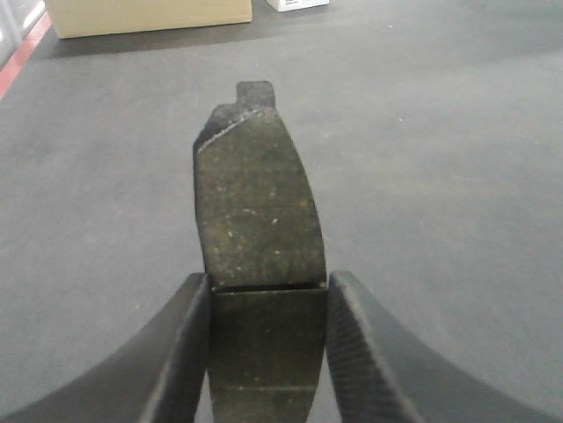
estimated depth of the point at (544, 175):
0.511 m
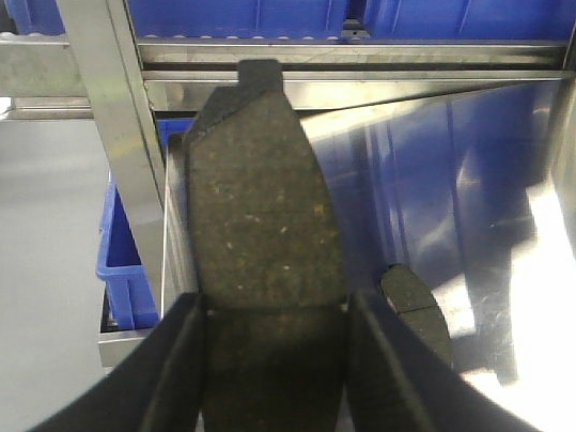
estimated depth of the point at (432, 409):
0.078 m
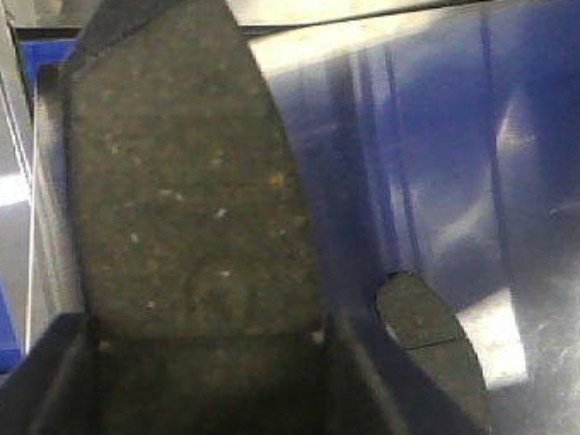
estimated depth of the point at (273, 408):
0.112 m
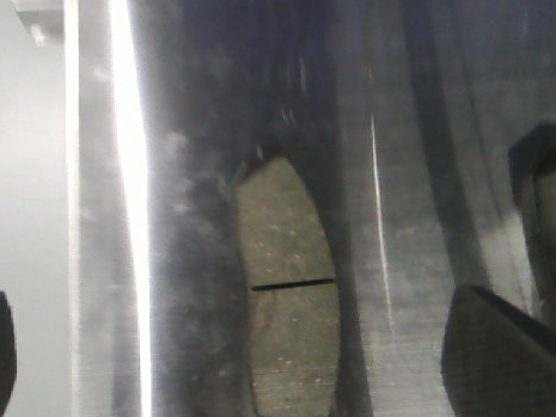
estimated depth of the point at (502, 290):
0.234 m
